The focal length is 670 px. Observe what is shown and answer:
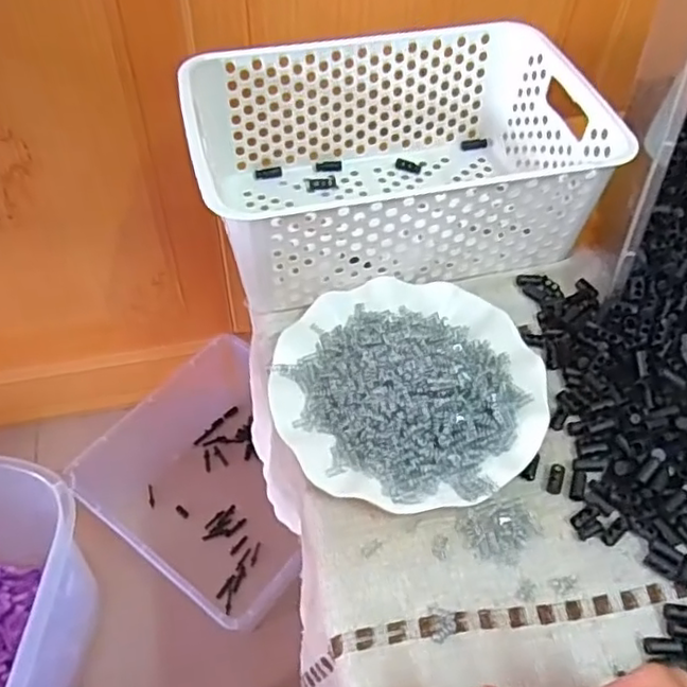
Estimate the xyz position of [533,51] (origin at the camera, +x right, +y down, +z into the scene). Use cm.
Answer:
(16.2, -24.9, 57.5)

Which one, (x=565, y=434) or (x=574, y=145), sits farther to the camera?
(x=574, y=145)

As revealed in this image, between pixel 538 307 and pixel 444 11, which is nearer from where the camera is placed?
pixel 538 307

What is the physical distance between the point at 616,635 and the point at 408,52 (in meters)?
0.470

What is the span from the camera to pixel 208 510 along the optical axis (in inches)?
36.97

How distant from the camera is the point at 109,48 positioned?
61.4 centimetres

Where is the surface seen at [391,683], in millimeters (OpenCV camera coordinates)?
(26, 182, 361)

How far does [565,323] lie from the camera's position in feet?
1.652

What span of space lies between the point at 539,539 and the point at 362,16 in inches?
19.86

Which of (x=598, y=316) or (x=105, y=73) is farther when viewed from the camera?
(x=105, y=73)

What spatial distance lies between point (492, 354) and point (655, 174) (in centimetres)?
15.5

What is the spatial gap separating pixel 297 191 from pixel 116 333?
1.354 feet

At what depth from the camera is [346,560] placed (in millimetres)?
402

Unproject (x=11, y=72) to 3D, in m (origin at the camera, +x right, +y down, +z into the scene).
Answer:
(-0.305, -0.248, 0.618)

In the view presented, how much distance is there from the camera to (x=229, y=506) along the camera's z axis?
0.944 metres

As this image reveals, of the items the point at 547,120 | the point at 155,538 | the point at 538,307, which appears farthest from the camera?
the point at 155,538

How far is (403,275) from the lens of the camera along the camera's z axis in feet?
1.709

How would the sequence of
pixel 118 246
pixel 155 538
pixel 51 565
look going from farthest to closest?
pixel 155 538
pixel 118 246
pixel 51 565

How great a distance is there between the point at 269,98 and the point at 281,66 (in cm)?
2.8

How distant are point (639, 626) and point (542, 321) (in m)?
0.224

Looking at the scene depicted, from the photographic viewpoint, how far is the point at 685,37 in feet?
2.504

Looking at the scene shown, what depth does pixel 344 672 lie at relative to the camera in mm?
366

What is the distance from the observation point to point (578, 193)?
48.4cm
